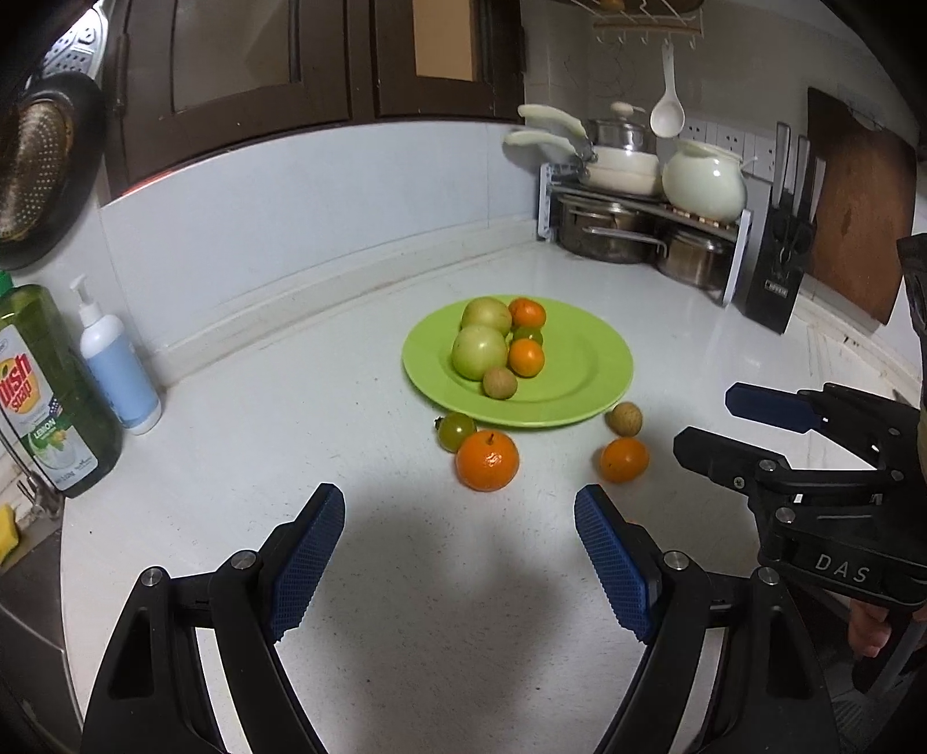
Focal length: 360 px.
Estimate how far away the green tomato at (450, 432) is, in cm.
24.9
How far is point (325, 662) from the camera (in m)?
0.14
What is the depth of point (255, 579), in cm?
6.6
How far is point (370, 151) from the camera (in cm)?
39.0
